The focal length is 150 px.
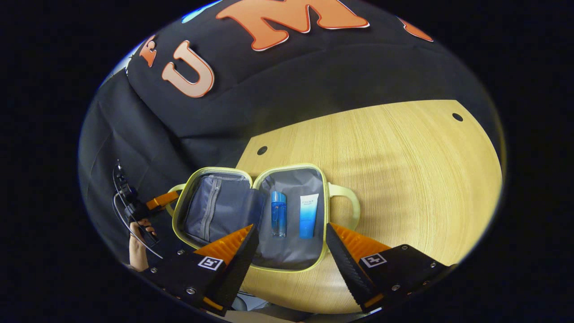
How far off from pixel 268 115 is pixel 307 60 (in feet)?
1.01

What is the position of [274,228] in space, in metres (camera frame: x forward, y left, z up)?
(0.340, 0.032, -0.181)

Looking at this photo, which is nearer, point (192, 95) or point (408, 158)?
point (408, 158)

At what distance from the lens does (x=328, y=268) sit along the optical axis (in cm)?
23.6

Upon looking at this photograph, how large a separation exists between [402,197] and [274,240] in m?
0.34

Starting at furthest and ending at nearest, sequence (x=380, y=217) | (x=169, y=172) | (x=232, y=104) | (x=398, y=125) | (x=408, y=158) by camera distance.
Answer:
1. (x=169, y=172)
2. (x=232, y=104)
3. (x=398, y=125)
4. (x=408, y=158)
5. (x=380, y=217)

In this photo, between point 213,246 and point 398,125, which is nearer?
point 213,246

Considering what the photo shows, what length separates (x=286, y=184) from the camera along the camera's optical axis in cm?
42.5

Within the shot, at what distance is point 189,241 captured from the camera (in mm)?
289

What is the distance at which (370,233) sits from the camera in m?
0.24

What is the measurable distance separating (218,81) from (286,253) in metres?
0.66

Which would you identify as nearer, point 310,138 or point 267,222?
point 267,222

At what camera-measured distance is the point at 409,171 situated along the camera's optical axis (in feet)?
0.88

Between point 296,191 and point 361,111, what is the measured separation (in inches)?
16.78

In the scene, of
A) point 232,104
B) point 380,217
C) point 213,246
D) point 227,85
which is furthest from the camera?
point 232,104

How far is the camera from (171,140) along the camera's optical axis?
614mm

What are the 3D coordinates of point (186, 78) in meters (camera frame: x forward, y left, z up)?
(0.370, 0.407, 0.402)

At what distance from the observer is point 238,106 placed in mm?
532

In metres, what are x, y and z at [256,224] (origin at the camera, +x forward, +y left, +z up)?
(0.355, 0.080, -0.175)

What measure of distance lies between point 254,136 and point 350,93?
0.50m

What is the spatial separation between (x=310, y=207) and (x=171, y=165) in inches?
31.16

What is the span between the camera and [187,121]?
0.57 m

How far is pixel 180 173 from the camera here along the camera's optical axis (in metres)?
0.71
